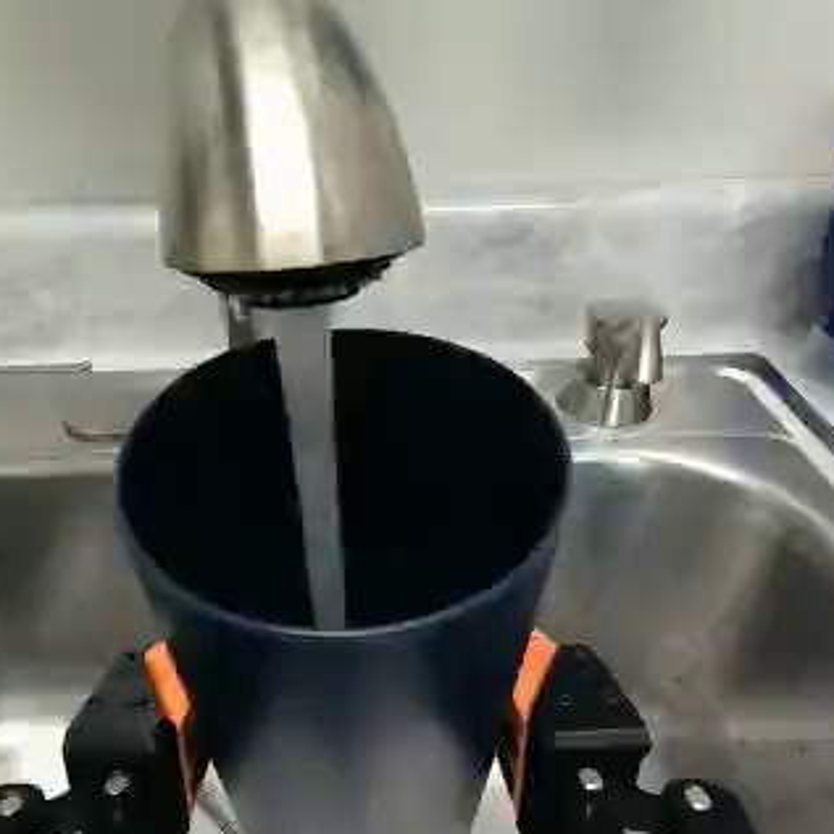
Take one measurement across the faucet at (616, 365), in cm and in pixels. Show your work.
True span ≈ 6.7 cm
Endpoints: (597, 424), (638, 302)
Span in pixels = √((638 − 597)² + (424 − 302)²) = 129 px
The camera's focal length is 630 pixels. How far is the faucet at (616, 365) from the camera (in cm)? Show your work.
Depth = focal length × true span / span in pixels = 630 × 6.7 / 129 = 32.7 cm
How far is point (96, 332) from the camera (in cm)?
42.8
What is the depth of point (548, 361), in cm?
40.7
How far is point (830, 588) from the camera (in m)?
0.279
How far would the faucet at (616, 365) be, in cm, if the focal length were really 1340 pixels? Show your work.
Depth = focal length × true span / span in pixels = 1340 × 6.7 / 129 = 69.6 cm
